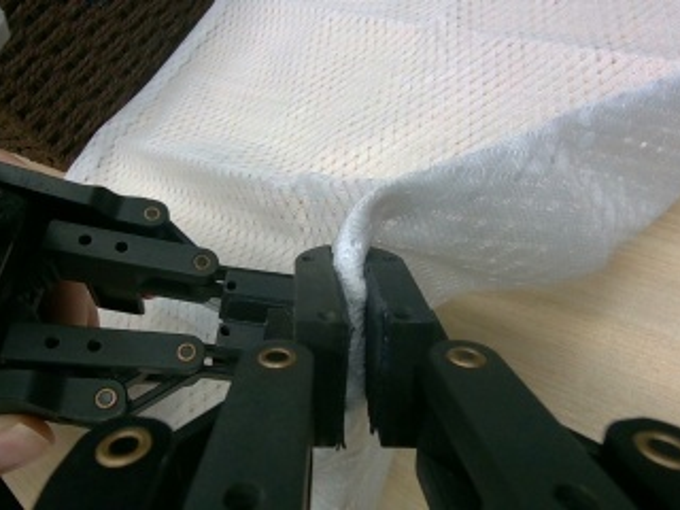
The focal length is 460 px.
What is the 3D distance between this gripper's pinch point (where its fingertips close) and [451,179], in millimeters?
43

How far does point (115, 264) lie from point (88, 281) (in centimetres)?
1.5

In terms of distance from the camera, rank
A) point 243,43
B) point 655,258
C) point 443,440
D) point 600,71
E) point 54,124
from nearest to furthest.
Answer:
point 443,440 → point 655,258 → point 600,71 → point 54,124 → point 243,43

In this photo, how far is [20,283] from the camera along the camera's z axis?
0.135 m

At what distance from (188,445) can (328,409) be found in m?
0.026

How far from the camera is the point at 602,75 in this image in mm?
220

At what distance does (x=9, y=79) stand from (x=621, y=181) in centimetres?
32.7

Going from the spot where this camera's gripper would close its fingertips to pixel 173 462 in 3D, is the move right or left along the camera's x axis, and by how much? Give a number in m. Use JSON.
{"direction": "left", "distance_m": 0.021}

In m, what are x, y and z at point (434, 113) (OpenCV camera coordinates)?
(0.048, -0.073, 0.242)

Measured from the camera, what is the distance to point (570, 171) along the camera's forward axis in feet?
0.468

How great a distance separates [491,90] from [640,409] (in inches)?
6.18

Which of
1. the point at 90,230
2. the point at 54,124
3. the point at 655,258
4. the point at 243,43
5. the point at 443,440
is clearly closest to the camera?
the point at 443,440

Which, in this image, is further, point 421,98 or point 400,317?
point 421,98

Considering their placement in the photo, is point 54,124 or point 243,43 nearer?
point 54,124

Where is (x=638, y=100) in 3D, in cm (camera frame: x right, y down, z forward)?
(8.5, -4.4, 13.8)

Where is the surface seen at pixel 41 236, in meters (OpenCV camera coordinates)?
(-0.098, -0.006, 0.144)

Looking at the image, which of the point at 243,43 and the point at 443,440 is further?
the point at 243,43

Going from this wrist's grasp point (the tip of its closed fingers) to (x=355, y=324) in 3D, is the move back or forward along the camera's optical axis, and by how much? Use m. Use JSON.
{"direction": "back", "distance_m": 0.022}

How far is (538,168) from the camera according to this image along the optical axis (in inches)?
5.40

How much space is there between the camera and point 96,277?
5.94 inches

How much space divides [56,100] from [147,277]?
8.63 inches

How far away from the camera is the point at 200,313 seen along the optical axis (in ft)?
0.731

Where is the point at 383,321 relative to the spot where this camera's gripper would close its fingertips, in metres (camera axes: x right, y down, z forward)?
(0.007, 0.005, -0.035)

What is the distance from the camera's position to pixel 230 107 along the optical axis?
11.99 inches

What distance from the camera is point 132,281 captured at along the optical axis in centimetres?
15.2

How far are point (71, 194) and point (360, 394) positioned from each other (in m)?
0.121

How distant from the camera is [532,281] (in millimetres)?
176
